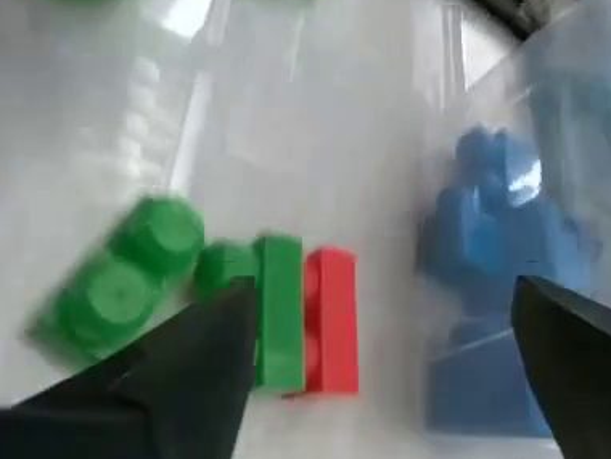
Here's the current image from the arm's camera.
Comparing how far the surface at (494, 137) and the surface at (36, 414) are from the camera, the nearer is the surface at (36, 414).
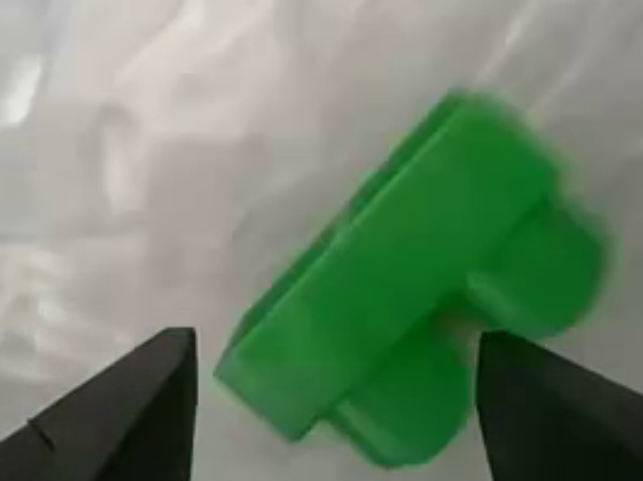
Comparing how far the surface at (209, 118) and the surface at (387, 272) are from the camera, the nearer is the surface at (387, 272).
